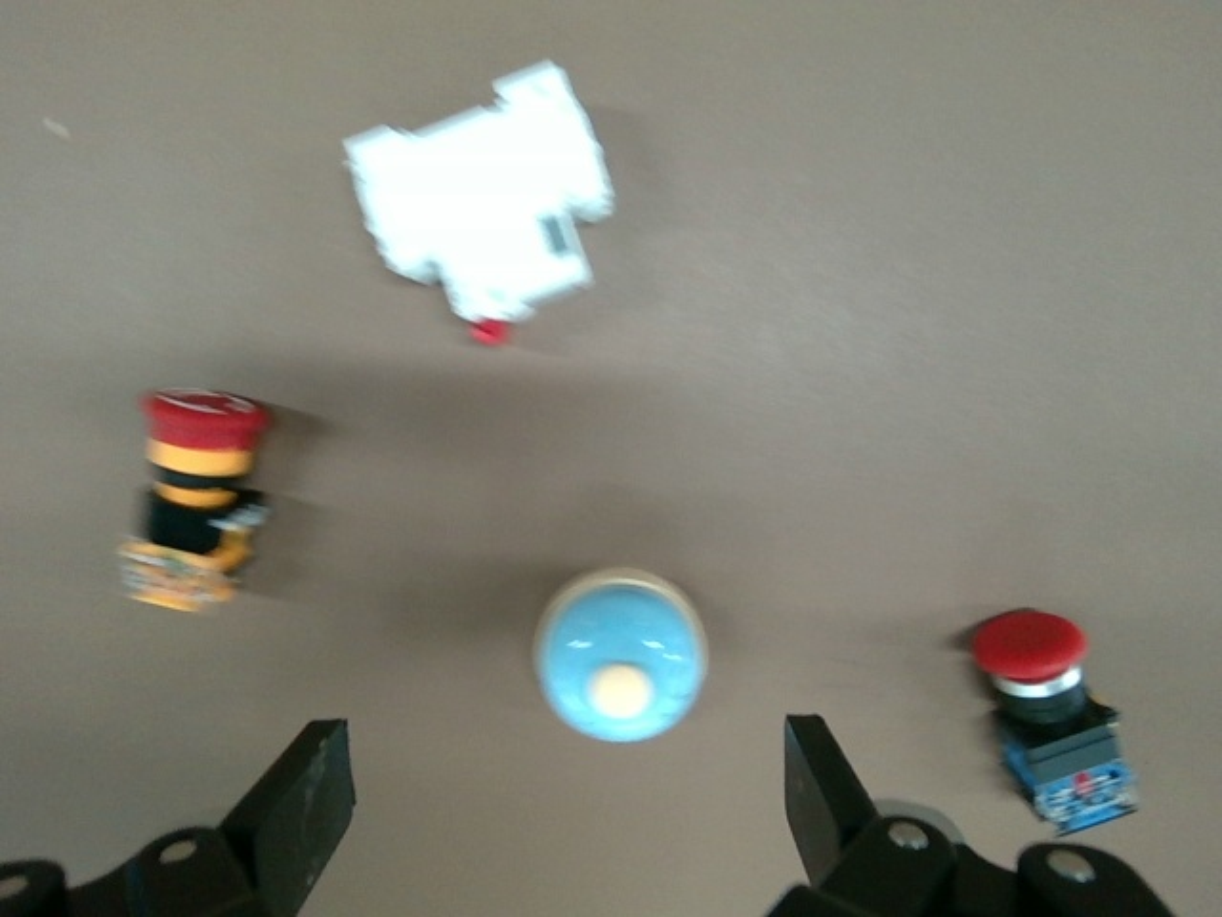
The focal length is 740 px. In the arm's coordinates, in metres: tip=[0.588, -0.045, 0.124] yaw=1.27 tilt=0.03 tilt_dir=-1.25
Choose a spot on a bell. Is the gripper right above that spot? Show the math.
Bell: at (619, 652)
Where the gripper would land: (592, 569)
Error right in the image ≈ 0.011 m
Error up in the image ≈ -0.023 m
Image right, in the arm's axes = (cos(yaw), sin(yaw)) = (cos(1.27), sin(1.27)) = (0.296, 0.955)
Image up, in the arm's axes = (-sin(yaw), cos(yaw)) = (-0.955, 0.296)
Move = error right × image right + error up × image up = 0.011 × (0.296, 0.955) + (-0.023) × (-0.955, 0.296) = (0.025, 0.004) m
Target = tip + move = (0.588, -0.045) + (0.025, 0.004) = (0.613, -0.041) m
Length of the move = √(0.025² + 0.004²) = 0.025 m
Lined up (within 0.02 m)? 0.025 ≥ 0.02, so no
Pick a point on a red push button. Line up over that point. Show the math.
Red push button: at (1045, 719)
Where the gripper would land: (592, 569)
Error right in the image ≈ 0.170 m
Error up in the image ≈ -0.053 m
Image right, in the arm's axes = (cos(yaw), sin(yaw)) = (cos(1.27), sin(1.27)) = (0.296, 0.955)
Image up, in the arm's axes = (-sin(yaw), cos(yaw)) = (-0.955, 0.296)
Move = error right × image right + error up × image up = 0.170 × (0.296, 0.955) + (-0.053) × (-0.955, 0.296) = (0.101, 0.147) m
Target = tip + move = (0.588, -0.045) + (0.101, 0.147) = (0.689, 0.102) m
Length of the move = √(0.101² + 0.147²) = 0.178 m
Already lined up (within 0.02 m)? 0.178 ≥ 0.02, so no
